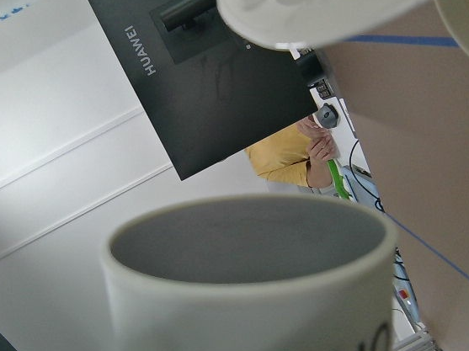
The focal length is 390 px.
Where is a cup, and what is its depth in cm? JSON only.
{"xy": [268, 287], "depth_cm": 8.0}
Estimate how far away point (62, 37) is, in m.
2.36
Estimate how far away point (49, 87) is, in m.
2.43
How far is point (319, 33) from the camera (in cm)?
7.4
